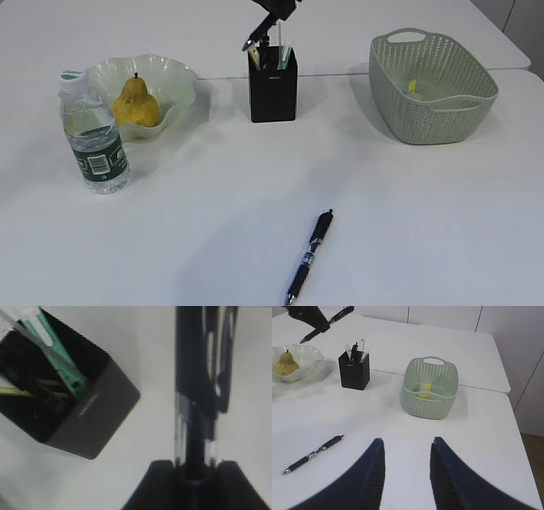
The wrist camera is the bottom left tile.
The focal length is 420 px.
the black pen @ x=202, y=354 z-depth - 9 centimeters.
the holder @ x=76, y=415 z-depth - 30 centimeters.
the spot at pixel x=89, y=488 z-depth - 37 centimeters.
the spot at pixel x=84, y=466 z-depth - 38 centimeters.
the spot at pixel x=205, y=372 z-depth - 9 centimeters.
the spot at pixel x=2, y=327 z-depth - 30 centimeters.
